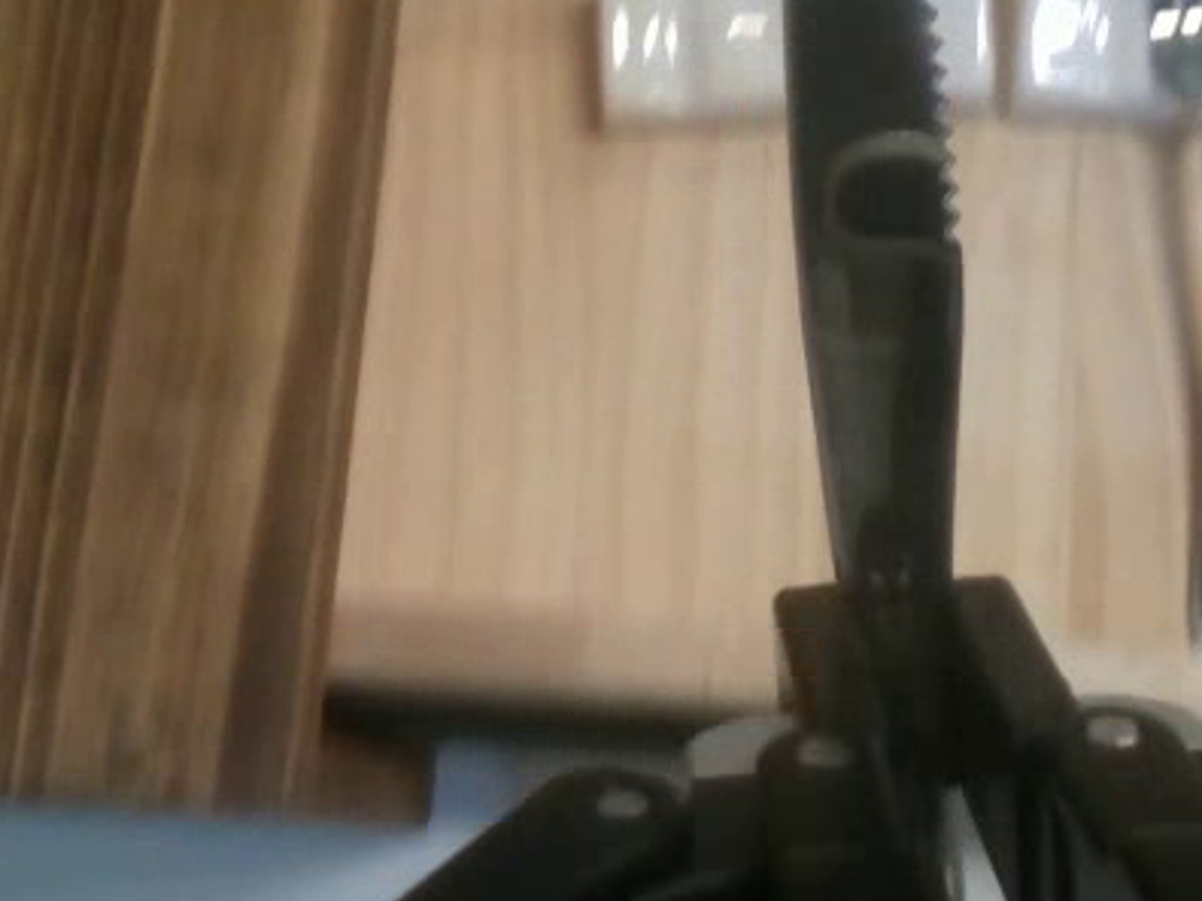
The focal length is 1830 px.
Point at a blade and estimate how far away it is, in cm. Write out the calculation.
Pixel: (860, 50)
Edge pixels: (791, 124), (946, 113)
Apparent span = sqrt((946 - 791)**2 + (124 - 113)**2) = 155 px
Real span ~ 1.4 cm
Distance = focal length * real span / apparent span = 1830 * 1.4 / 155 = 16.5 cm
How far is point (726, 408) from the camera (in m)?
0.48
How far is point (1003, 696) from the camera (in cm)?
15.1
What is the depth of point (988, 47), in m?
0.48
